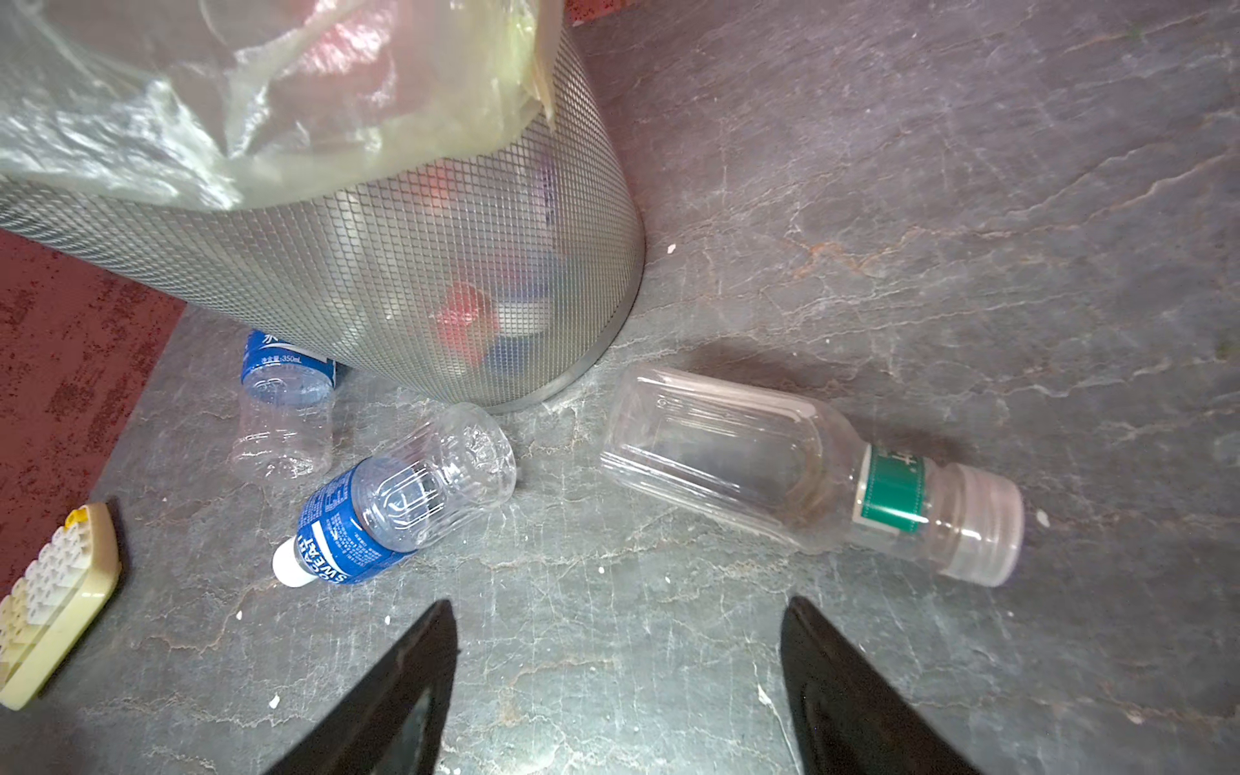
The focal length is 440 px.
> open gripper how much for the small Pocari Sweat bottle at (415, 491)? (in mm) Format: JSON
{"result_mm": 60}
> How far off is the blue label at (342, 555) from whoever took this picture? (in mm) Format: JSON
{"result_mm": 251}
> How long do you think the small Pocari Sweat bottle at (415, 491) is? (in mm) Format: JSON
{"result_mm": 165}
